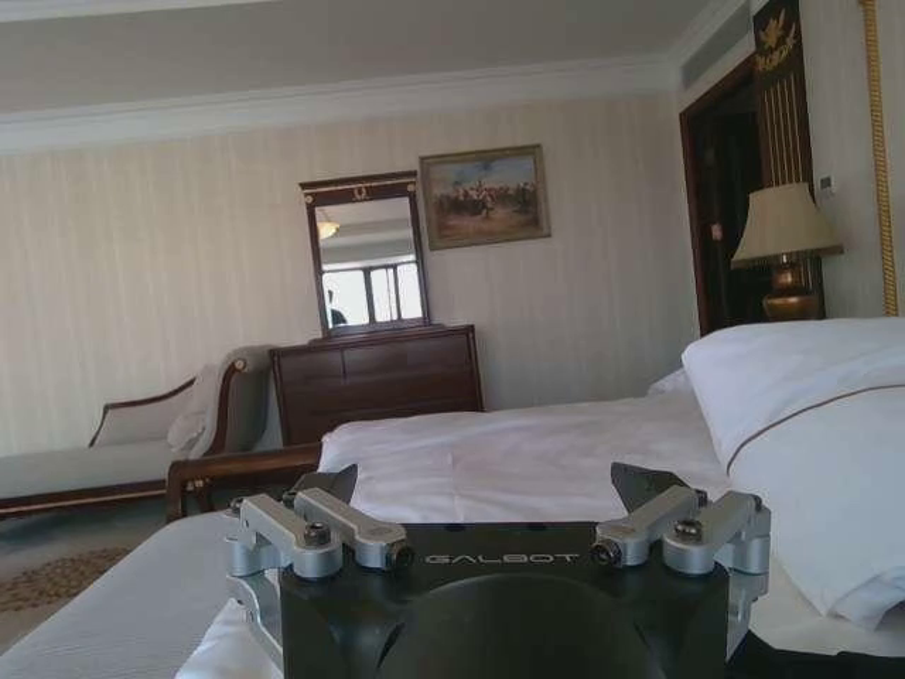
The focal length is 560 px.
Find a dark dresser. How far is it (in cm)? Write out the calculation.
Position in the image: (393, 374)
Opposite edges: (278, 396), (476, 367)
Size in the image = √((476 − 278)² + (396 − 367)²) = 200 px
Real size ≈ 113.4 cm
Depth = focal length × real size / size in the image = 560 × 113.4 / 200 = 317.5 cm
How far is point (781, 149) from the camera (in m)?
2.71
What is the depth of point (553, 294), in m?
3.71
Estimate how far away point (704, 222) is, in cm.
361.5
